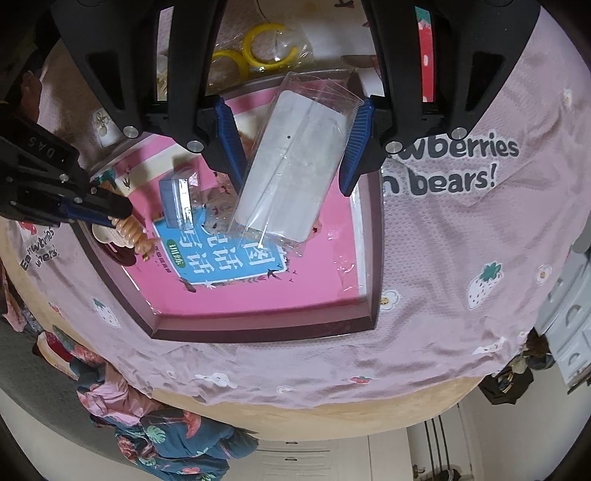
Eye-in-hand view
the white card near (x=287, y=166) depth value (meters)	0.10
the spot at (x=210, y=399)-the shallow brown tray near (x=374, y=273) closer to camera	shallow brown tray near (x=374, y=273)
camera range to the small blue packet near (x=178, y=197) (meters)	0.15
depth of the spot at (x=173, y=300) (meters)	0.26
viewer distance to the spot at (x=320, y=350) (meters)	0.28
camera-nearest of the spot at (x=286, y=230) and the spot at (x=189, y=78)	spot at (x=189, y=78)
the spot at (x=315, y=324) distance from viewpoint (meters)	0.24
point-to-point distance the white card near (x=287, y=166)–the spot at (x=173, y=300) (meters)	0.25
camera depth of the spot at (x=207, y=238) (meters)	0.20
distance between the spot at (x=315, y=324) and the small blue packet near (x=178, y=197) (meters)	0.18
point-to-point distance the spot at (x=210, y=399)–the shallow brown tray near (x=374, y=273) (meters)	0.49
